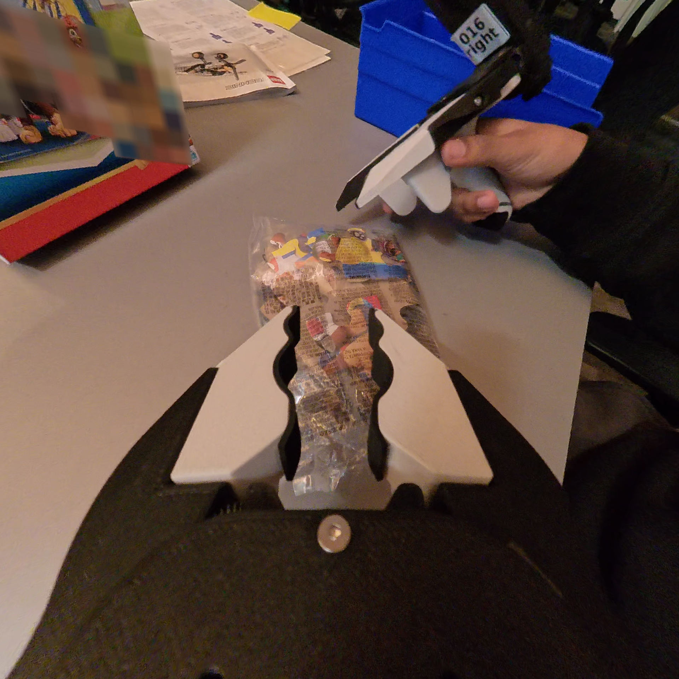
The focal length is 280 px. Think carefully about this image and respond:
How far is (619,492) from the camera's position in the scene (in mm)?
228

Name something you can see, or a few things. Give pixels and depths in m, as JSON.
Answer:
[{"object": "blue bin", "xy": [404, 73], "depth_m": 0.335}, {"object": "colourful red-based box", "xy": [73, 184], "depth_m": 0.213}, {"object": "grey table", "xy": [146, 312], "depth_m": 0.215}]

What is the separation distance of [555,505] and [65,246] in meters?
0.334

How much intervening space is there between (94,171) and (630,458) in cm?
50.7

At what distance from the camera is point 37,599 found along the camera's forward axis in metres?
0.137

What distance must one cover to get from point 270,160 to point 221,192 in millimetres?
78

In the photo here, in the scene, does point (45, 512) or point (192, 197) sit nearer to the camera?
point (45, 512)

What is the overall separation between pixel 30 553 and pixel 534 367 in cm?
35.4

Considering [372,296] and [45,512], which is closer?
[45,512]

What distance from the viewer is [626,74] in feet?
5.558

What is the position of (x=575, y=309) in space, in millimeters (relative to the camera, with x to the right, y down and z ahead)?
(243, -30, 292)

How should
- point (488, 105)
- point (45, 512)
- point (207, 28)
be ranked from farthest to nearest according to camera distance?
point (207, 28), point (488, 105), point (45, 512)

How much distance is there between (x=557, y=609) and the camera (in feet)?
0.138

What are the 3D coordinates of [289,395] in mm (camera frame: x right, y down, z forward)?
(-15, 17, 84)

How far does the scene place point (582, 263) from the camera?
0.286 meters

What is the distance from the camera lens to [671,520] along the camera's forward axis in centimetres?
19.7

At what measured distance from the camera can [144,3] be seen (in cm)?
45.9

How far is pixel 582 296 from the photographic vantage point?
0.996ft
